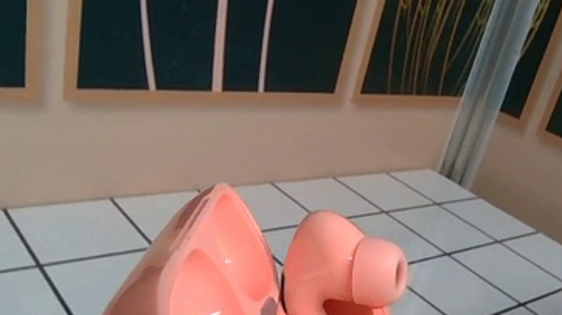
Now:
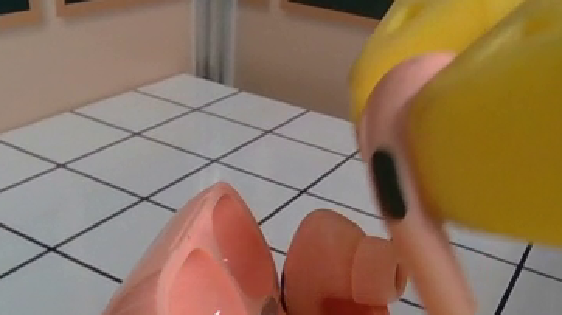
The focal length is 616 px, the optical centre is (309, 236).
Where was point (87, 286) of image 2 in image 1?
out of view
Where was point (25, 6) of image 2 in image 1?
[331, 90]
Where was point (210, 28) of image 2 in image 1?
[465, 136]
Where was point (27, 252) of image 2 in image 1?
hidden
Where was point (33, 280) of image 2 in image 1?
hidden
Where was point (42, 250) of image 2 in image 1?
hidden
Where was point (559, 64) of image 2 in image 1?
out of view
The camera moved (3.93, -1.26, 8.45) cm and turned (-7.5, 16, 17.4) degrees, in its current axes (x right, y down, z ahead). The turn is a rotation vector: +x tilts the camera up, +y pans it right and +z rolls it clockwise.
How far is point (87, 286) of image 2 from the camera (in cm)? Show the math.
Same point in image 1: out of view, so can't triangulate
Depth: about 41.6 cm
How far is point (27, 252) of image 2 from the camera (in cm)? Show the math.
Same point in image 1: hidden, so can't triangulate
Depth: about 44.2 cm
